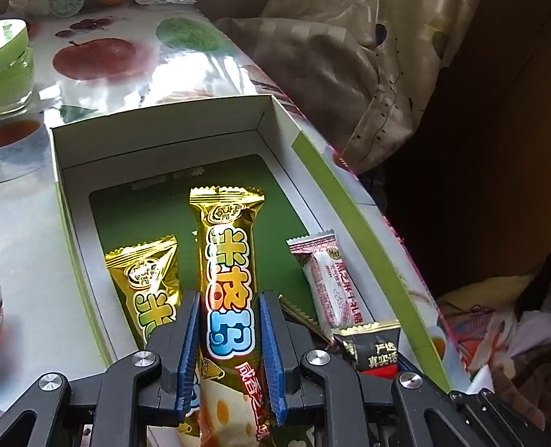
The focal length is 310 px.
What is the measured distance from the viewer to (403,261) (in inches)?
8.61

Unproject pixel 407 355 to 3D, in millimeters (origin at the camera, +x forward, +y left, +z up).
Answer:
(164, -83, -79)

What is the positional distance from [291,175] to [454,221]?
0.742 m

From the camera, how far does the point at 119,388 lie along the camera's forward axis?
6.0cm

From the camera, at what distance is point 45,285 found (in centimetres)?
12.0

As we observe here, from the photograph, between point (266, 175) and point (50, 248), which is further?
point (266, 175)

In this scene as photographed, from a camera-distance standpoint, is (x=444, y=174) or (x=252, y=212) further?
(x=444, y=174)

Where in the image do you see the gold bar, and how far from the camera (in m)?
(228, 286), 0.111 m

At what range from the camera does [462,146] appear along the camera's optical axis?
679mm

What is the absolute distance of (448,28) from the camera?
0.401 meters

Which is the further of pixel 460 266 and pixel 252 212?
pixel 460 266

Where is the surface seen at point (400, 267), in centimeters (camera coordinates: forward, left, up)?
(21.4, -9.4, -3.2)

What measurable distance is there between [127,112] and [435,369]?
0.228 meters

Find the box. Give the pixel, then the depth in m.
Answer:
(279,121), 0.203 m

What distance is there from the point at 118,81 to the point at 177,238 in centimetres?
15.5

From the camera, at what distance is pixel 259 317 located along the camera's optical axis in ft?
0.357

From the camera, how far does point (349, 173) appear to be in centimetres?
24.6

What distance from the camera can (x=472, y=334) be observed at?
67.0cm

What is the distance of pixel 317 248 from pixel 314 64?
1.374ft
